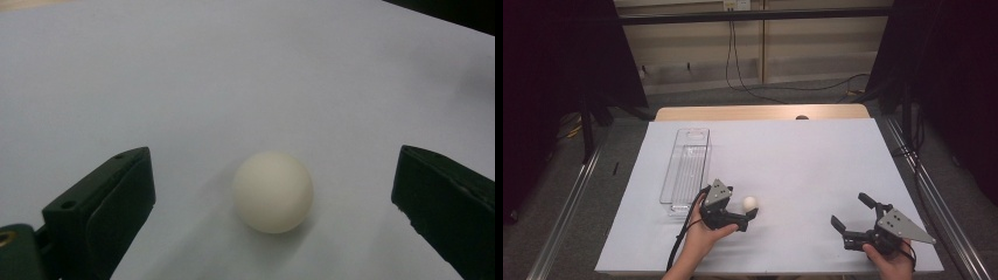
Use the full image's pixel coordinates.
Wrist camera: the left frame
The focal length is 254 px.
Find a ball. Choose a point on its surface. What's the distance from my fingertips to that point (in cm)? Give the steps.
Where the fingertips would meet: at (269, 157), depth ≈ 11.4 cm
Ball: at (275, 193), depth ≈ 11.1 cm
Ahead = object depth - fingertip depth = 11.1 - 11.4 = -0.3 cm
Right of the fingertips ≈ 0.2 cm
Down from the fingertips ≈ 1.6 cm
Distance = √(ahead² + right² + down²) = √((-0.3)² + 0.2² + 1.6²) = 1.6 cm
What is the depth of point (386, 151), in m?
0.187
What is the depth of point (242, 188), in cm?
11.6
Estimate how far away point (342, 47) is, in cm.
29.4
